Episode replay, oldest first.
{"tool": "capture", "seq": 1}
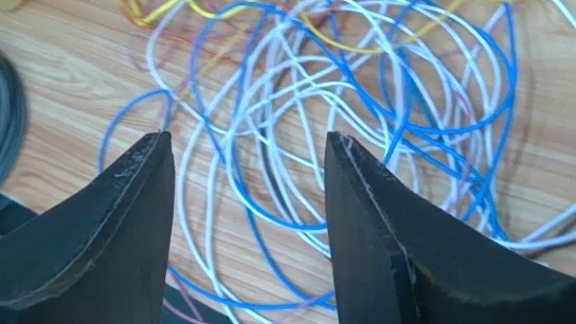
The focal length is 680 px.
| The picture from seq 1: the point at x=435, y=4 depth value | 0.31 m. |
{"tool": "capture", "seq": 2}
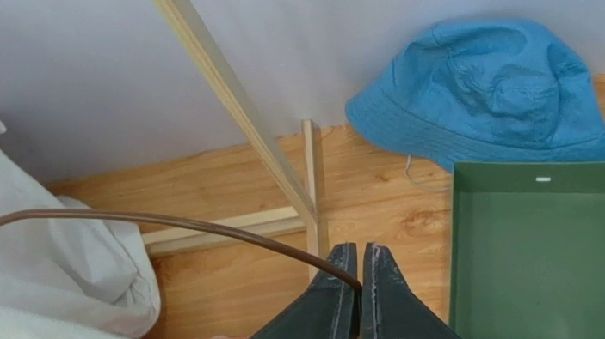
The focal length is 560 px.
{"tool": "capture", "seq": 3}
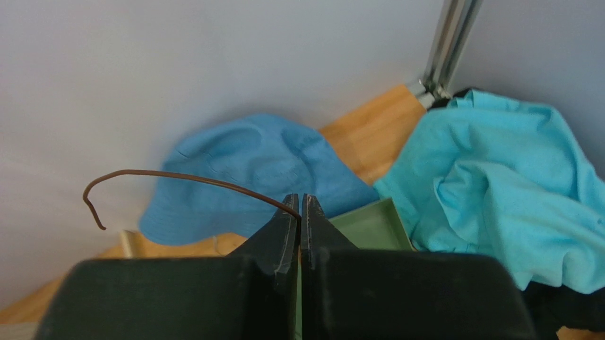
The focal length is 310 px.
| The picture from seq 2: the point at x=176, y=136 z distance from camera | 0.73 m. |
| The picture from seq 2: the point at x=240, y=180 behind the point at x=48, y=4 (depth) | 0.17 m. |
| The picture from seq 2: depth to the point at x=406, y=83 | 0.58 m. |
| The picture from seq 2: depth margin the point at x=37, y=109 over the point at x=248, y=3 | 0.13 m. |
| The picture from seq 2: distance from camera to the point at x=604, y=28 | 0.57 m. |
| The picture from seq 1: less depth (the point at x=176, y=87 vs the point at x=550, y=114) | The point at x=550, y=114. |
